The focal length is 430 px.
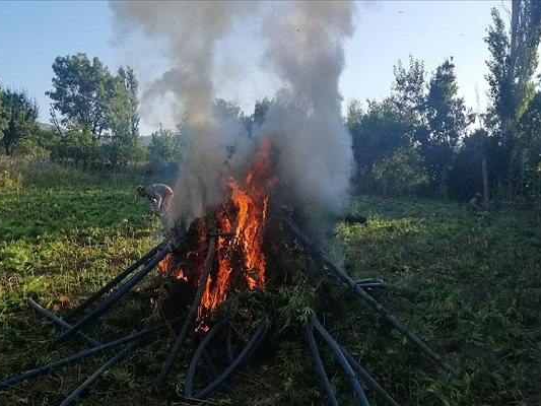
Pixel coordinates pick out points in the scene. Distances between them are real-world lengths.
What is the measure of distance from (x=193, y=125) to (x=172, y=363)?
10.8 feet

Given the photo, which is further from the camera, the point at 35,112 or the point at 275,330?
the point at 35,112

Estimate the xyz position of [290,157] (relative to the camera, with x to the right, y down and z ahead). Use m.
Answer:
(0.30, -0.67, 6.39)

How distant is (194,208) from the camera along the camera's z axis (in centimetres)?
626

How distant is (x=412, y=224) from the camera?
48.1 ft

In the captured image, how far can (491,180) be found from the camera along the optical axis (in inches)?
886

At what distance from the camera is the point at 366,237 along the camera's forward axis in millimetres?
12496

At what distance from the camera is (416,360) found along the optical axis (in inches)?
203

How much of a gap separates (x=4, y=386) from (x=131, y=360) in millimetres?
1258

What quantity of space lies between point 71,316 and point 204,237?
213 centimetres

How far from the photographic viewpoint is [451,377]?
15.6ft

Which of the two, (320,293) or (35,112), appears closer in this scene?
(320,293)

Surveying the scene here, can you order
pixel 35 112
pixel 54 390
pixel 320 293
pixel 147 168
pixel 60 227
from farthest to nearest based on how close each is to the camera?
pixel 35 112 > pixel 147 168 > pixel 60 227 > pixel 320 293 > pixel 54 390

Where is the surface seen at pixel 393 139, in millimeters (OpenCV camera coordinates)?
(7716, -3987, 27184)

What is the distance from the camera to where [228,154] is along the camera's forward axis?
6401mm

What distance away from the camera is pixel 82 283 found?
7485 millimetres

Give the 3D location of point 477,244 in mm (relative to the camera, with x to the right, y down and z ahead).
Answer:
(5331, 1058, 11160)

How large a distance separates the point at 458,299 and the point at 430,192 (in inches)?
784

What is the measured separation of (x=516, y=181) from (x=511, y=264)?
1393 cm

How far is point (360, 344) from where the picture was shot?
17.3ft

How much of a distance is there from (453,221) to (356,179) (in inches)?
476

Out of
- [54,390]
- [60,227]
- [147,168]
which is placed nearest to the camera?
[54,390]

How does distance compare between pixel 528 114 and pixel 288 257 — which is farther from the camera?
pixel 528 114
